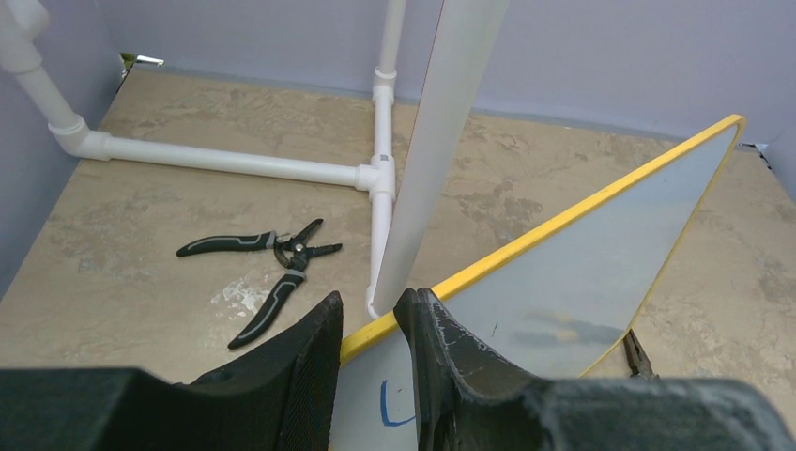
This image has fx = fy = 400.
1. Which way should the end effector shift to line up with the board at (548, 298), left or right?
right
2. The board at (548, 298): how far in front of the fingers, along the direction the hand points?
approx. 4.1 cm
